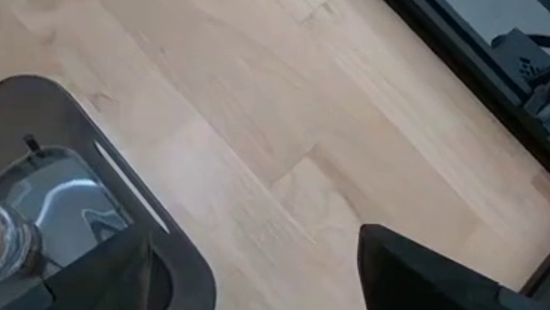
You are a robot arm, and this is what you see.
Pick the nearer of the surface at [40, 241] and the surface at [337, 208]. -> The surface at [40, 241].
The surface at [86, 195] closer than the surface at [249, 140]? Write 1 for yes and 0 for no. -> 1
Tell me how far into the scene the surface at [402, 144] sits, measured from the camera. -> 0.330 m.
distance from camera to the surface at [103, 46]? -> 0.292 m.
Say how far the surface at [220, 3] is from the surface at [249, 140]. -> 0.096 m.
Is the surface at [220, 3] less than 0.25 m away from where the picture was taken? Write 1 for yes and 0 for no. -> 0
